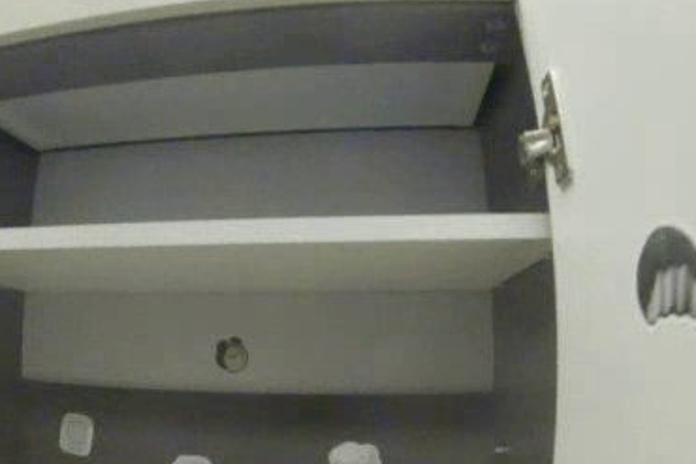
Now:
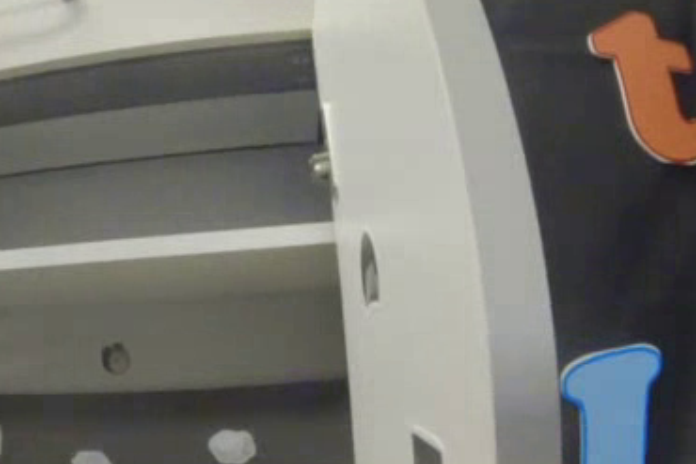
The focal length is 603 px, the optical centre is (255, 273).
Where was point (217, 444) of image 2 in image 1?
[338, 456]
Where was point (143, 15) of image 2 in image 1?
out of view
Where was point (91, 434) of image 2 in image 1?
[196, 437]
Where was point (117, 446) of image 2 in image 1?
[224, 451]
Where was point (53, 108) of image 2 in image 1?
[194, 62]
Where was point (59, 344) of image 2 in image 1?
[169, 334]
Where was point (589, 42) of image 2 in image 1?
out of view
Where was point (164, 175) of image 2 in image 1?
[302, 153]
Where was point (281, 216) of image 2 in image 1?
[431, 207]
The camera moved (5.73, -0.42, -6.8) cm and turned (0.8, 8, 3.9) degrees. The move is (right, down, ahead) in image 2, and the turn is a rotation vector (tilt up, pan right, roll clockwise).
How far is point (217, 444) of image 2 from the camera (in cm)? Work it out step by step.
Match in image 1: (338, 456)
Lens distortion: too large to triangulate
Estimated depth ≈ 61.4 cm
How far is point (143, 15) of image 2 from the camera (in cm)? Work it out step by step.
Match in image 1: out of view, so can't triangulate
Estimated depth ≈ 40.2 cm
